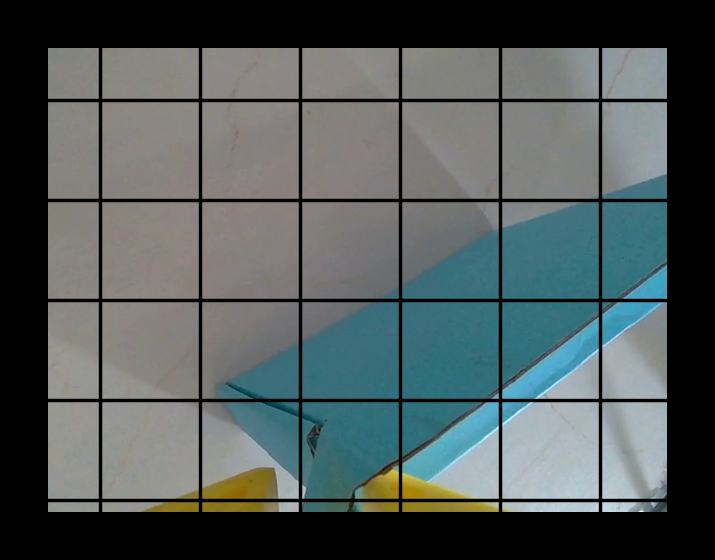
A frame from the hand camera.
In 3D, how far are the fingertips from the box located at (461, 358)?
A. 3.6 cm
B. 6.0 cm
B

